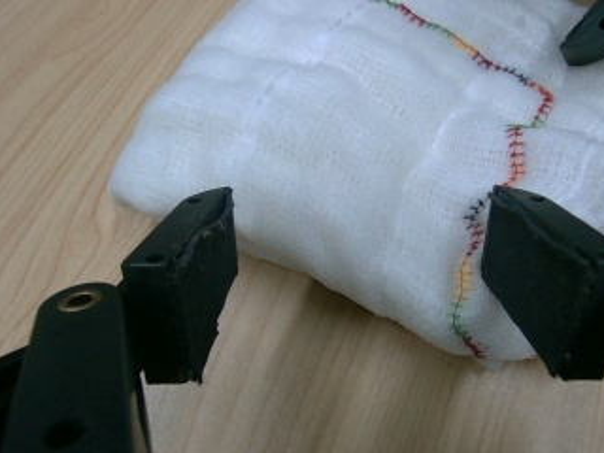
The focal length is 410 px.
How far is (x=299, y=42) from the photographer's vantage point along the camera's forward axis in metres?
0.13

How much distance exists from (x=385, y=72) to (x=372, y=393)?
9.6cm

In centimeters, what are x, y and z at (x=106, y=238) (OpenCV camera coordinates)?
(-6.7, 0.4, 14.8)

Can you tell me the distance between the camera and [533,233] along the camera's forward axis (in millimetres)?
76

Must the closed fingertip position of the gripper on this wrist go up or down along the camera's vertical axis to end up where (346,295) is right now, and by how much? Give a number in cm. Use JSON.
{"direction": "down", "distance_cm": 2.4}

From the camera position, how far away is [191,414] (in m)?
0.12

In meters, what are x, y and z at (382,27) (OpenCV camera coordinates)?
(0.027, -0.068, 0.137)

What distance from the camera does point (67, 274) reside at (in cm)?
14.3

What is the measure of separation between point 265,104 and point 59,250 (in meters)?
0.09

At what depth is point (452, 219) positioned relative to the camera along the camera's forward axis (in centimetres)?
10.5

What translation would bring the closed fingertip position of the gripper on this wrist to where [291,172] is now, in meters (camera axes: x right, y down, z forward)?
(-0.016, -0.010, 0.004)

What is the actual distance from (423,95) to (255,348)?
0.303ft

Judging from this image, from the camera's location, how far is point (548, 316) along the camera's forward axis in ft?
0.24

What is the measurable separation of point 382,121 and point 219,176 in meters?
0.05

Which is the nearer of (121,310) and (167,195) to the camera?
(121,310)

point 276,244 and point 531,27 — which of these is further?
point 531,27

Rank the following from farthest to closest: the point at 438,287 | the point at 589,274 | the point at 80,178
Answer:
the point at 80,178
the point at 438,287
the point at 589,274

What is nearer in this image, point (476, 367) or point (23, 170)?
point (476, 367)

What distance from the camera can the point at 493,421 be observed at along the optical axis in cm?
10.6

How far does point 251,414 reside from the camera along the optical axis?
0.12 meters

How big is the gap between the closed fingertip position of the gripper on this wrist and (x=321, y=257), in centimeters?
1.6

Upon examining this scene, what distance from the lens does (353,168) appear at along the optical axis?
0.362 feet

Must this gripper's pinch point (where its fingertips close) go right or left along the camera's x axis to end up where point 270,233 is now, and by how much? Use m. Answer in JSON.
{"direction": "left", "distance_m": 0.022}

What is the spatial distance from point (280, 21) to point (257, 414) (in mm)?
125

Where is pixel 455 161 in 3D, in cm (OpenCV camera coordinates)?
(4.4, -1.9, 11.3)

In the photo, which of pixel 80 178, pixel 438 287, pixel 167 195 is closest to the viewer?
pixel 438 287

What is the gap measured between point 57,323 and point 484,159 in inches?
4.17
